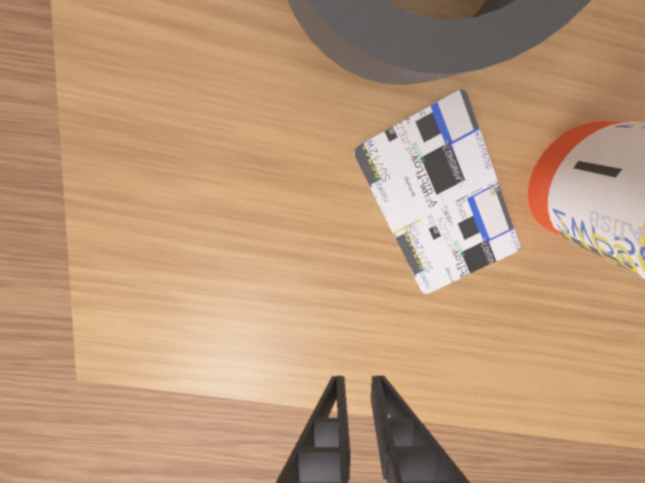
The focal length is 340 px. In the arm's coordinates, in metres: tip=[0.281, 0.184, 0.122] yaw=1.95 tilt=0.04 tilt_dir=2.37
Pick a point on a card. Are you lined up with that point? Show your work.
Card: at (439, 192)
Spot straight below the gripper: (338, 280)
Offset right in the picture: about 0.047 m
Offset up in the picture: about 0.046 m
Picture right, in the arm's axes = (cos(yaw), sin(yaw)) = (cos(1.95), sin(1.95)) = (-0.370, 0.929)
Picture up, in the arm's axes = (-sin(yaw), cos(yaw)) = (-0.929, -0.370)
Move = offset right * picture right + offset up * picture up = 0.047 * (-0.370, 0.929) + 0.046 * (-0.929, -0.370) = (-0.060, 0.027) m
Target = tip + move = (0.281, 0.184) + (-0.060, 0.027) = (0.221, 0.211) m
Distance to move = sqrt((-0.060)^2 + 0.027^2) = 0.066 m
Lined up (within 0.02 m)? 0.066 >= 0.02, so no
